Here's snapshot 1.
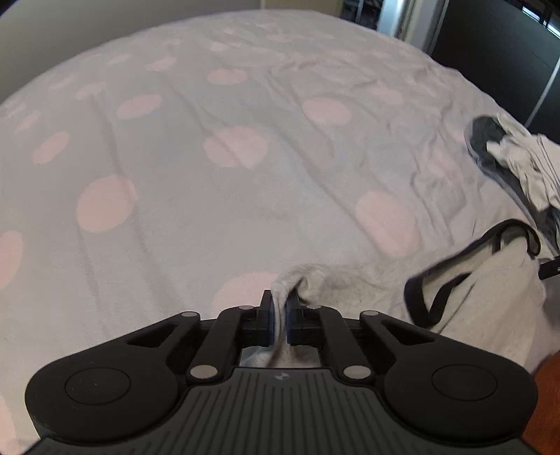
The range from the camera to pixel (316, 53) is 0.442m.
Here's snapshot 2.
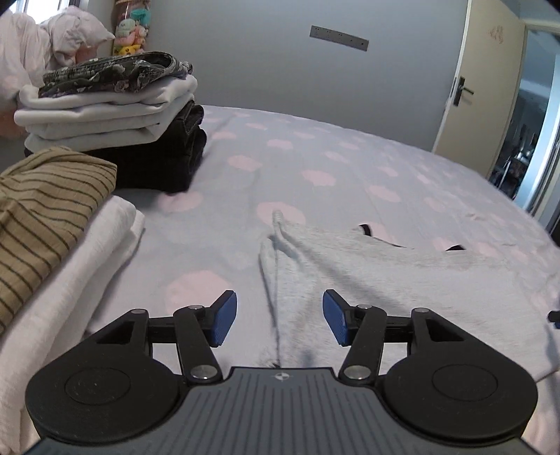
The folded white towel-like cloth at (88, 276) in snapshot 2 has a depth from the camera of 0.160m.
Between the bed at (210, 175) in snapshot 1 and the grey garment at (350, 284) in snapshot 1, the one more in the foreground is the grey garment.
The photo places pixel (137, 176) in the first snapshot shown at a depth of 0.214m.
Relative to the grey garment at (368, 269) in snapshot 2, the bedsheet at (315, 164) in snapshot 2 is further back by 0.257m.
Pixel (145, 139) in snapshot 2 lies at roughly 0.287m from the camera.
